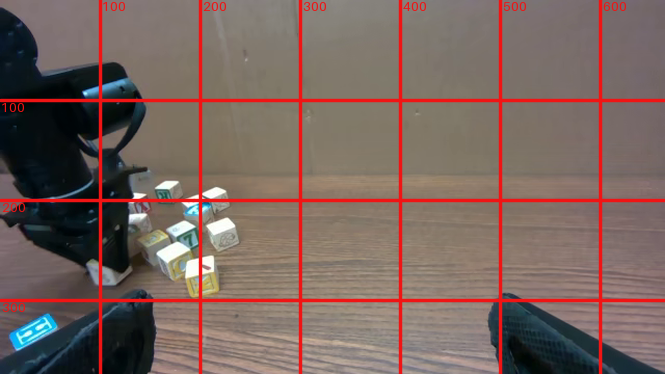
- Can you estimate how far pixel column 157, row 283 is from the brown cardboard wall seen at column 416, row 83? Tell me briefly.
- Straight line: 47.3 centimetres.
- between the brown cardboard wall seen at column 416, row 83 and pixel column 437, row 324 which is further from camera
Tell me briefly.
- The more distant is the brown cardboard wall seen at column 416, row 83.
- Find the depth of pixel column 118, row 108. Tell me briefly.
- Pixel column 118, row 108 sits about 33.2 centimetres away.
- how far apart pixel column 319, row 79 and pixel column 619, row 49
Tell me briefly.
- I get 44.3 centimetres.
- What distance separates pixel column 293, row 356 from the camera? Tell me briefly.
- The camera is 29.4 centimetres from pixel column 293, row 356.
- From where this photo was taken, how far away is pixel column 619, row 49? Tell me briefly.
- It's 47.6 centimetres away.
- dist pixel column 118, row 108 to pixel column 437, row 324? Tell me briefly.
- I'd say 37.2 centimetres.
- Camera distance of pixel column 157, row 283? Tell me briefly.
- I'd estimate 39.8 centimetres.
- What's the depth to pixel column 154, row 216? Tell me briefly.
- Its depth is about 55.3 centimetres.
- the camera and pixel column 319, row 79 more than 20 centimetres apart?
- Yes.
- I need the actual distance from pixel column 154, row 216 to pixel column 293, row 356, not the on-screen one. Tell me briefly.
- About 37.8 centimetres.
